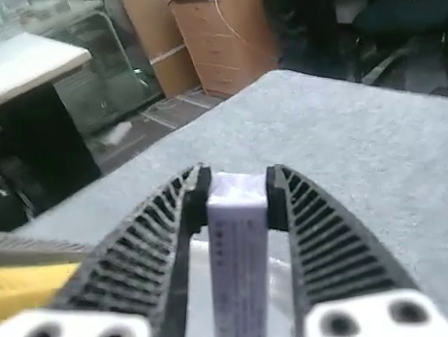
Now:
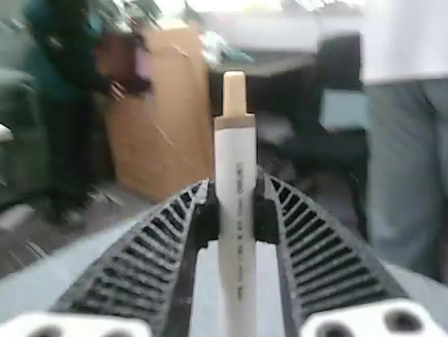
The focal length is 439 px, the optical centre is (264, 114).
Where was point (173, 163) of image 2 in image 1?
[249, 61]
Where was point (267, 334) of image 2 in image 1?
[363, 202]
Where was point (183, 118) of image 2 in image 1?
[251, 13]
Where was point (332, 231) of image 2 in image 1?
on the gripper
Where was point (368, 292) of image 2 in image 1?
on the gripper
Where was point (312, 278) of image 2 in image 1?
on the gripper
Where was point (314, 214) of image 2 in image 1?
on the gripper
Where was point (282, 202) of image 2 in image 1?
on the gripper
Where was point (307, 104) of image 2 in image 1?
out of view
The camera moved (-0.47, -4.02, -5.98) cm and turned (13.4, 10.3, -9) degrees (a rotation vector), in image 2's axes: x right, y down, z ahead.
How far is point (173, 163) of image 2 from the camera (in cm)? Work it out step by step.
Same point in image 1: (249, 61)
Lens distortion: small
Without the rotation = (249, 61) rotated by (-13.4, -10.3, 9) degrees = (169, 156)
Disparity in y = 156 − 163 = -7 px, too small to triangulate
Depth ≈ 214.7 cm
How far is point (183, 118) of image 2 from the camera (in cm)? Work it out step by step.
Same point in image 1: (251, 13)
Lens distortion: small
Without the rotation = (251, 13) rotated by (-13.4, -10.3, 9) degrees = (180, 109)
Disparity in y = 109 − 118 = -9 px, too small to triangulate
Depth ≈ 204.0 cm
